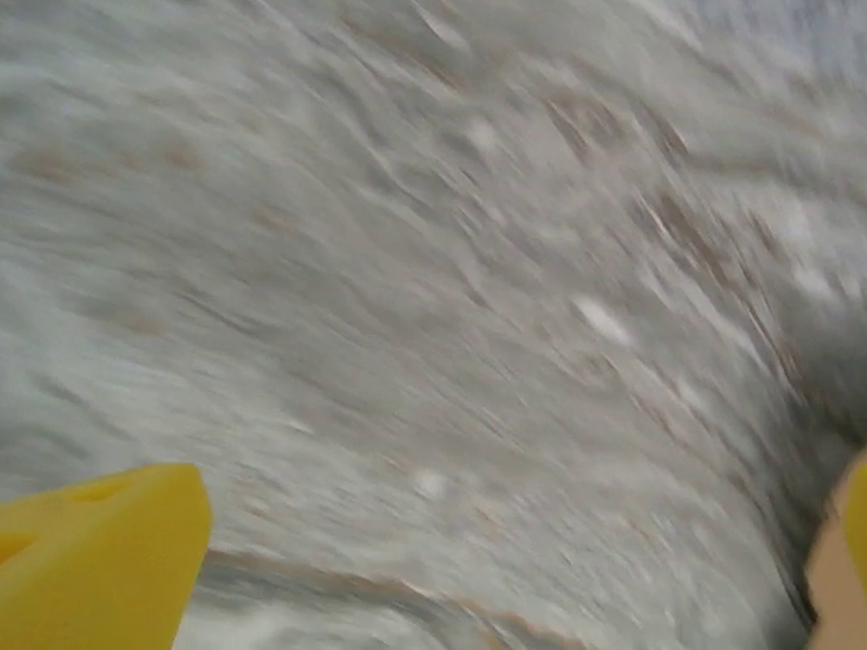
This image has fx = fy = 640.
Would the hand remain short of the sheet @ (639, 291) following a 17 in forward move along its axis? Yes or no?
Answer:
no
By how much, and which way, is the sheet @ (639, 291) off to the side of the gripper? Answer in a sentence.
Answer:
The left/right displacement of the sheet @ (639, 291) relative to the tool tip is 5.9 cm right.
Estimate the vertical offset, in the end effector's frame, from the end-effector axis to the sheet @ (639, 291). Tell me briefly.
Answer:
It's 8.5 cm down in the gripper's frame.
